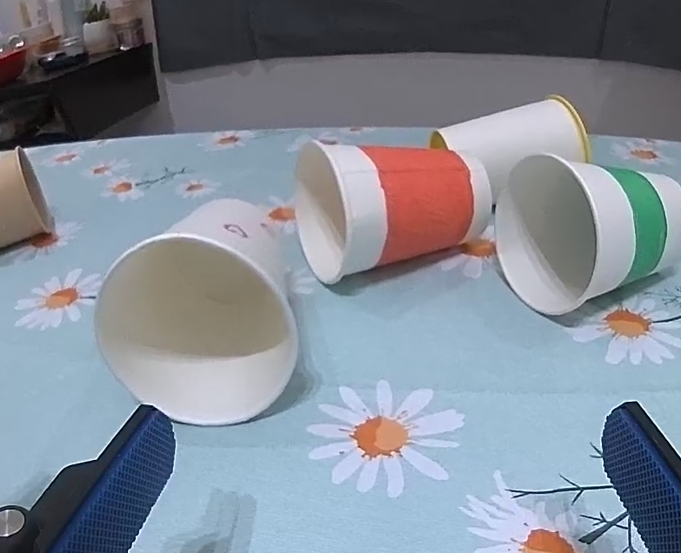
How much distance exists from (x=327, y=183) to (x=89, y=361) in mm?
149

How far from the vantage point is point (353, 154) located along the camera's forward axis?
25.0 cm

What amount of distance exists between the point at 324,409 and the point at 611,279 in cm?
13.4

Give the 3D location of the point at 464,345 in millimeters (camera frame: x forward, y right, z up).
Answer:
(227, 54, -30)

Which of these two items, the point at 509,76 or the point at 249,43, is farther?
the point at 249,43

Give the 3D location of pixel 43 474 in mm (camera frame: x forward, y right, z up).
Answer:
(174, -116, -76)

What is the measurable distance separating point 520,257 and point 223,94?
3.113ft

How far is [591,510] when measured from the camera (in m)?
0.147

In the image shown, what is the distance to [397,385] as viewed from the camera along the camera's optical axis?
0.210m

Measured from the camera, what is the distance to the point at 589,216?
272 millimetres

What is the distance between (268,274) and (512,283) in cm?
14.0

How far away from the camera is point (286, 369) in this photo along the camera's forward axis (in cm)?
19.1

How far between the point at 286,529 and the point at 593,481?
103 millimetres

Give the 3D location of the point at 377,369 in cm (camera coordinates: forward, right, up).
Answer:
(21.9, 1.5, -3.8)

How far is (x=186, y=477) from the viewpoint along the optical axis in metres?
0.175

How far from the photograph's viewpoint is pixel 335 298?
0.873 feet

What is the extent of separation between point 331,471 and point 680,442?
0.425 feet

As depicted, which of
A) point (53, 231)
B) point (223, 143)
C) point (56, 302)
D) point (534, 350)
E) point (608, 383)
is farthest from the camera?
point (223, 143)

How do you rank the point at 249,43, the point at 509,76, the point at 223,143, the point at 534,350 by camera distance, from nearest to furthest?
the point at 534,350, the point at 223,143, the point at 509,76, the point at 249,43

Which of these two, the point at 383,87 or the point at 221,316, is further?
the point at 383,87

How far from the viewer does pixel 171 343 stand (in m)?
0.198

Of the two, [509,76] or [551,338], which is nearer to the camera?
[551,338]

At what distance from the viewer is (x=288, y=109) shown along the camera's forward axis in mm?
1056
